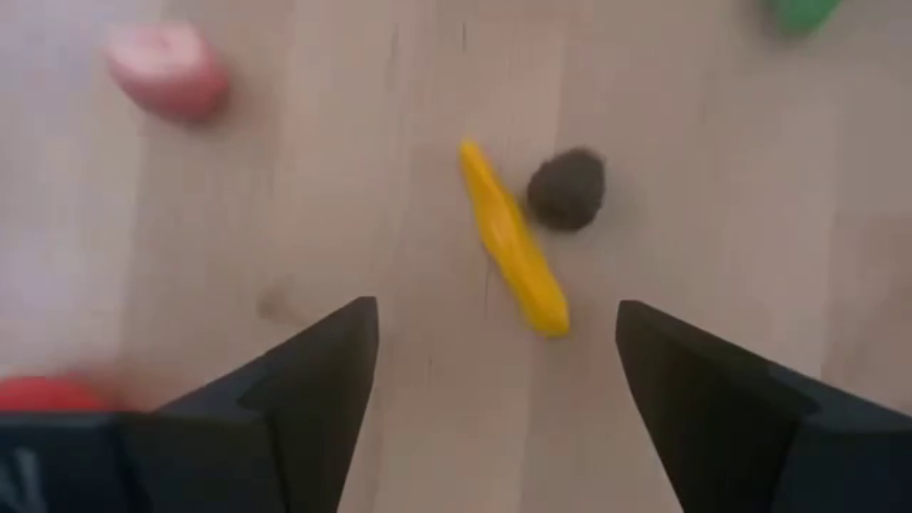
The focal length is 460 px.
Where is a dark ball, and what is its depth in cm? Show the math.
Pixel: (565, 191)
Edge pixels: (565, 153), (565, 230)
Size in the image = 230 - 153 = 77 px
Real size ~ 2.4 cm
Depth = focal length * real size / size in the image = 460 * 2.4 / 77 = 14.3 cm
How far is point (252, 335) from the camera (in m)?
0.15
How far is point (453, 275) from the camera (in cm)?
15.4
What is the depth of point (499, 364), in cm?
15.2
